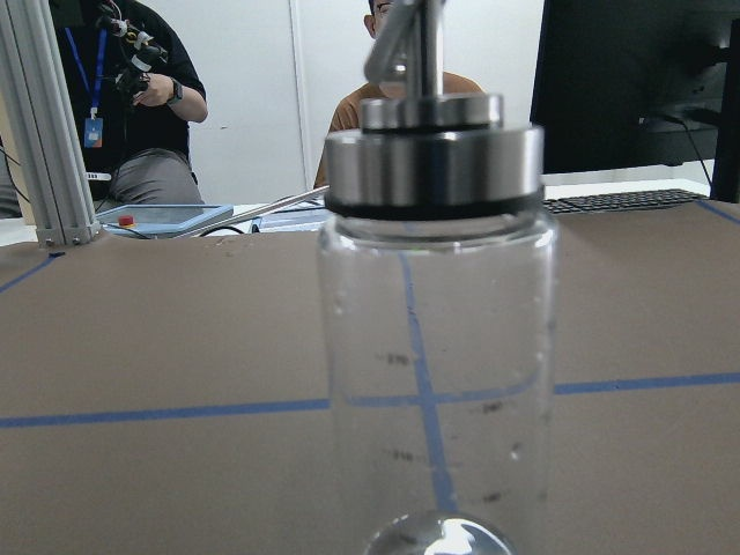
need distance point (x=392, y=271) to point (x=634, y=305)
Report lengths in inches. about 14.3in
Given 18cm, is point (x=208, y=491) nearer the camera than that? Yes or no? no
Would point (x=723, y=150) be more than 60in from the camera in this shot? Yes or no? no
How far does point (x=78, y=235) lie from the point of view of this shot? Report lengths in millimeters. about 653mm
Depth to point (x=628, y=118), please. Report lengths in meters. about 0.791m
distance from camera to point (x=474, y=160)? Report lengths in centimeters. about 11.4cm
